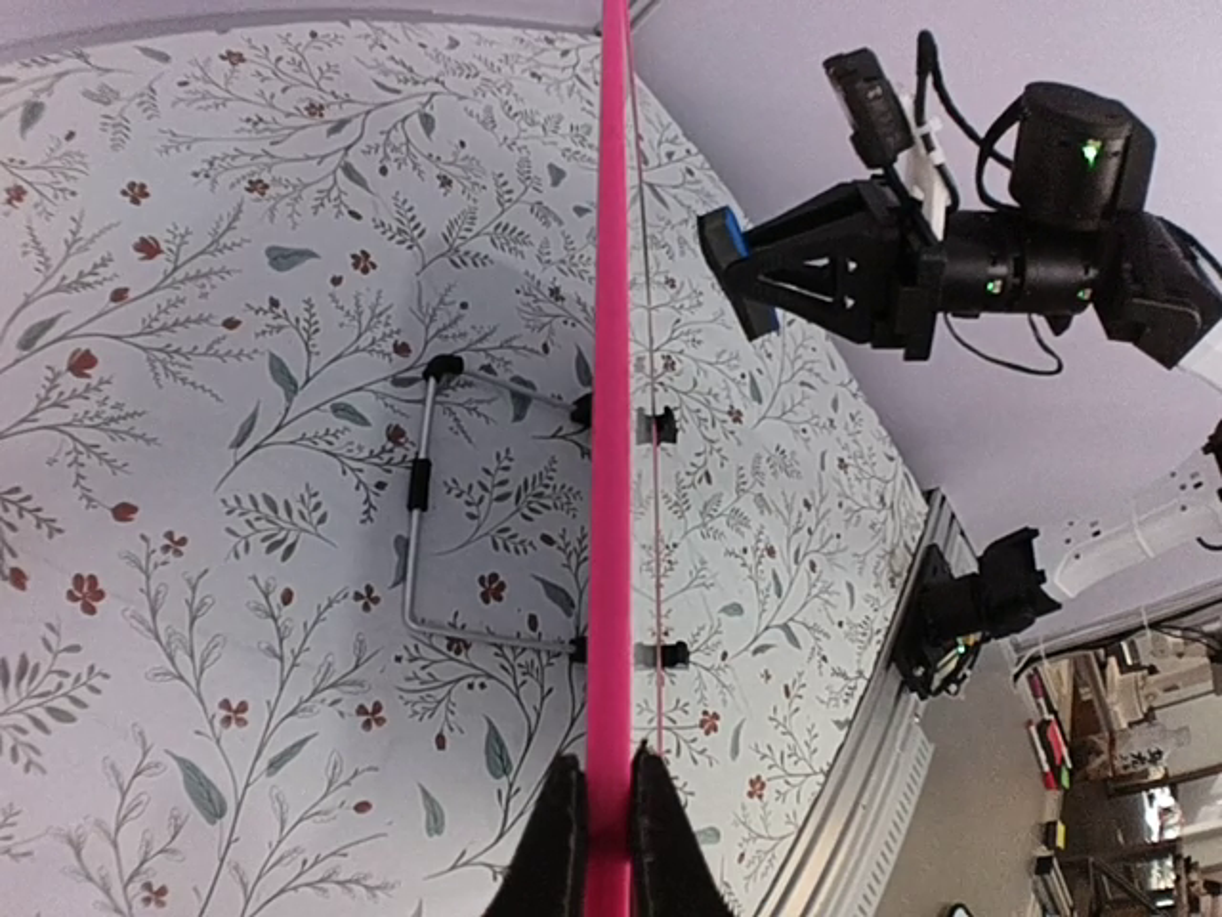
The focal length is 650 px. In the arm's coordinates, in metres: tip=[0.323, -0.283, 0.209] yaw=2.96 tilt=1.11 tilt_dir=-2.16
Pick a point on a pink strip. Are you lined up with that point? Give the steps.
Pink strip: at (608, 746)
Where the gripper would land if it went straight down: (305, 761)
Offset right in the picture ≈ -0.008 m (measured in the arm's xy plane; from this camera angle, the point appears right of the landing spot)
Offset up in the picture ≈ 0.005 m
Picture right, in the arm's axes = (cos(yaw), sin(yaw)) = (cos(2.96), sin(2.96)) = (-0.984, 0.181)
Picture up, in the arm's axes = (-sin(yaw), cos(yaw)) = (-0.181, -0.984)
Move = offset right · picture right + offset up · picture up = -0.008 · (-0.984, 0.181) + 0.005 · (-0.181, -0.984) = (0.007, -0.006) m
New position = tip + move = (0.323, -0.283) + (0.007, -0.006) = (0.330, -0.289) m
Distance to move = √(0.007² + (-0.006)²) = 0.009 m
Lined up (within 0.02 m)? 0.009 < 0.02, so yes
